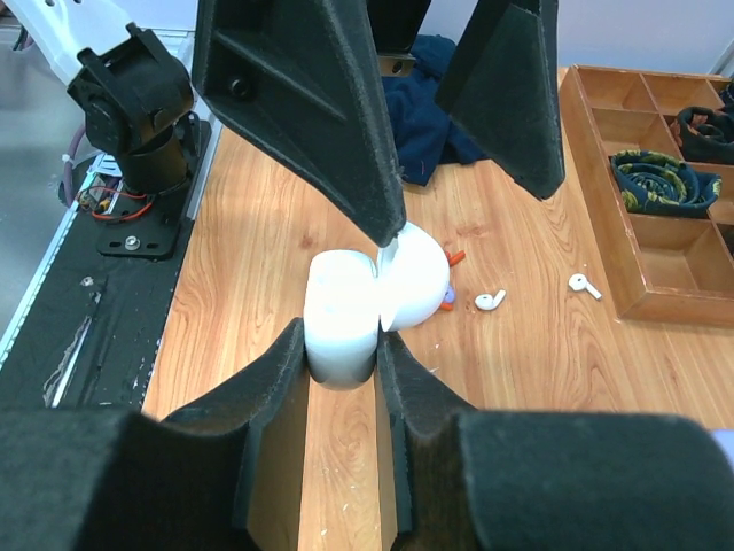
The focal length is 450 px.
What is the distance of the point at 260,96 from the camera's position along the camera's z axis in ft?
0.475

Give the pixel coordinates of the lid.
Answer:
(419,273)

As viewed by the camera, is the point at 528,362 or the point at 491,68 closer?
the point at 491,68

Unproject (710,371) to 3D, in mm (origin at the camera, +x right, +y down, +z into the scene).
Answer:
(305, 87, 388)

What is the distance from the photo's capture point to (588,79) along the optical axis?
1.875ft

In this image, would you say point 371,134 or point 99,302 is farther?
point 99,302

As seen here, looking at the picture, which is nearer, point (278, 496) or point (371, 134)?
point (278, 496)

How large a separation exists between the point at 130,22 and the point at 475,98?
31.3cm

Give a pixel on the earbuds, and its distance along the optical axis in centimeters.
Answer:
[490,301], 40.9 centimeters

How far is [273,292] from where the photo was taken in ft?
1.348

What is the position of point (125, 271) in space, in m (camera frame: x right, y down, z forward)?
(-0.221, -0.001, 0.411)

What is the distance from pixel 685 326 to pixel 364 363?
1.377 feet

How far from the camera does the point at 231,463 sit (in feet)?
0.181

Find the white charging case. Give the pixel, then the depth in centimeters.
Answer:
(340, 310), 11.6 centimeters

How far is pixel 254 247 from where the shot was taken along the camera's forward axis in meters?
0.438

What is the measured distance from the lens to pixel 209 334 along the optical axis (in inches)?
15.10

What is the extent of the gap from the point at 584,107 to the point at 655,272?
212 millimetres

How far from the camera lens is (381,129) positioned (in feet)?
0.389

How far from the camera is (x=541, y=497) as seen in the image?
3.0 cm

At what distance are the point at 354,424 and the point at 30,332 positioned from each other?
28.3 centimetres
